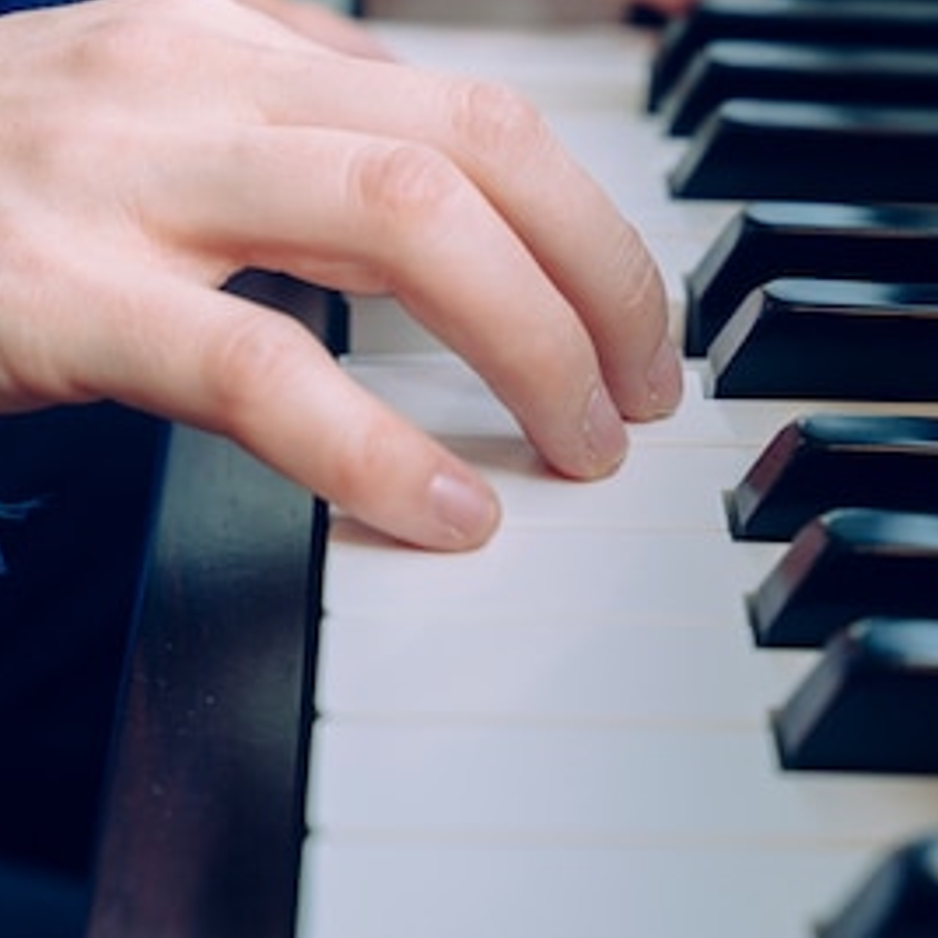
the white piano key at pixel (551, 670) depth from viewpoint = 34.3 centimetres
